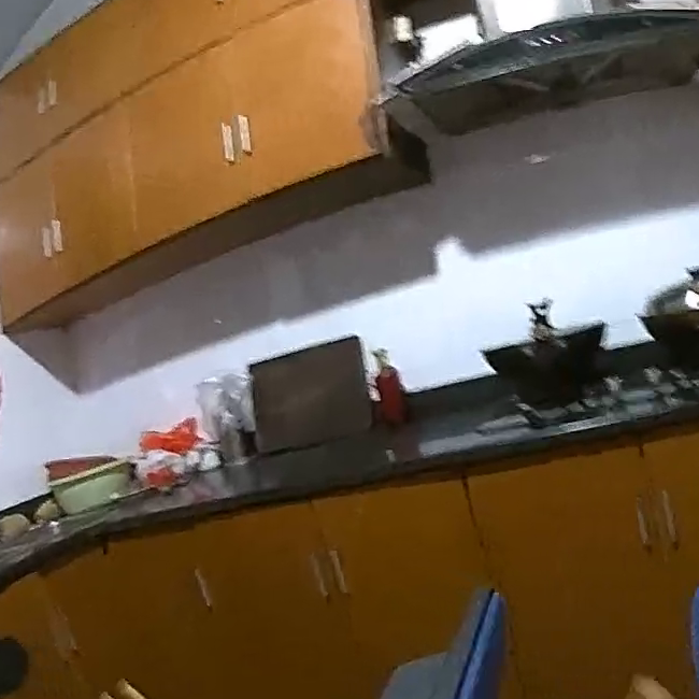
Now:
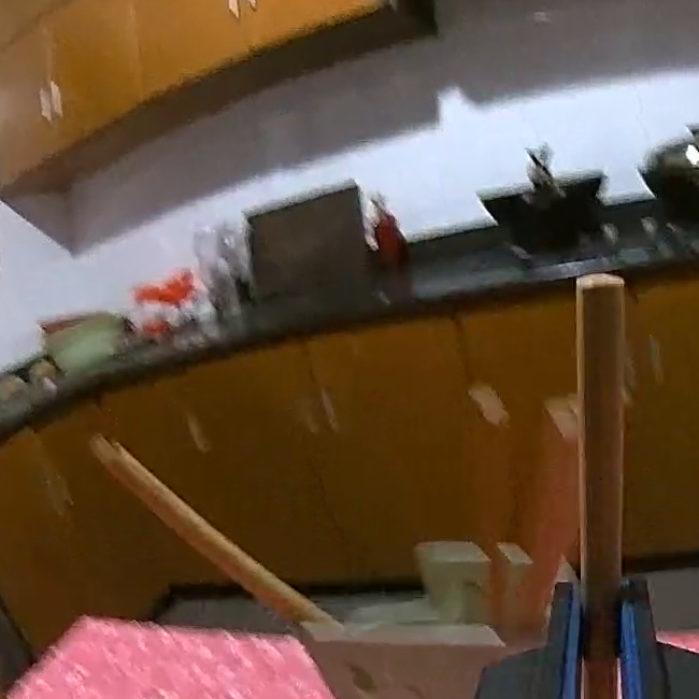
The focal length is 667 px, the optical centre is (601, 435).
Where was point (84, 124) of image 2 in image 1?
[85, 265]
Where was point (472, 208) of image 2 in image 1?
[475, 362]
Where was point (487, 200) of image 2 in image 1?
[489, 354]
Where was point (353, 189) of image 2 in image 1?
[354, 341]
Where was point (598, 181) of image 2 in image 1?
[599, 329]
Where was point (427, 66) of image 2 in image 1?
[424, 213]
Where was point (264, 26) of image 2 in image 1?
[260, 174]
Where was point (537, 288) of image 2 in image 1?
[543, 445]
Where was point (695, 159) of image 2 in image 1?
[694, 303]
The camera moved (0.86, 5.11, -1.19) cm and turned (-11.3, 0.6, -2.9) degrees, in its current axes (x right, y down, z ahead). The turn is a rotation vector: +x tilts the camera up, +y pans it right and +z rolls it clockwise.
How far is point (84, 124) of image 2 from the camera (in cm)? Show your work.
Same point in image 1: (85, 265)
Lens distortion: too large to triangulate
Depth ≈ 140.1 cm
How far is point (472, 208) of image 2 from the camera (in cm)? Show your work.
Same point in image 1: (475, 362)
Lens distortion: too large to triangulate
Depth ≈ 183.8 cm
